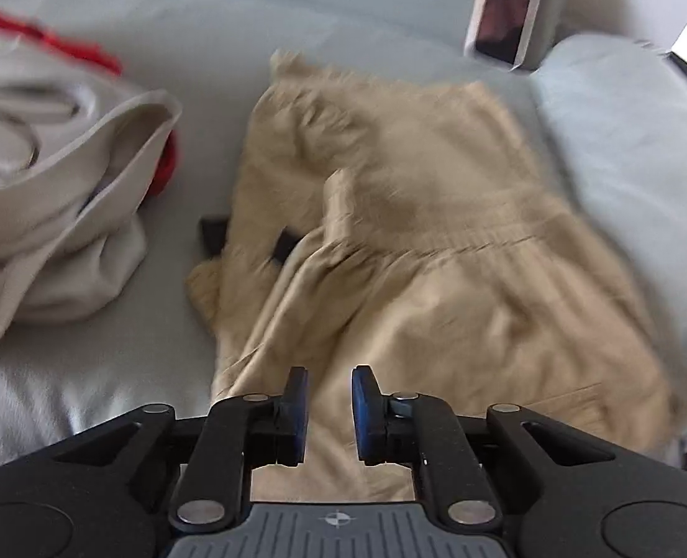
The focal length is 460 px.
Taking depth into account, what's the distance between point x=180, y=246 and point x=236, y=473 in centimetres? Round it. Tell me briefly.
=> The distance is about 19 cm.
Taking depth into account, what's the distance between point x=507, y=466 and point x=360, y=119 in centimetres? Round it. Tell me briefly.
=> The distance is about 32 cm.
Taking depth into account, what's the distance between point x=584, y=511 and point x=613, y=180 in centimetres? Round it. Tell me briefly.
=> The distance is about 44 cm.
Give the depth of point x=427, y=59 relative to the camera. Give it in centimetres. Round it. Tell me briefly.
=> Around 48 cm.
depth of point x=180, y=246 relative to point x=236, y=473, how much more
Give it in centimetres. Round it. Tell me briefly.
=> Point x=180, y=246 is 17 cm farther back.
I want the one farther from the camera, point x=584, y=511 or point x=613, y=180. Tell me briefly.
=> Point x=613, y=180 sits farther back.
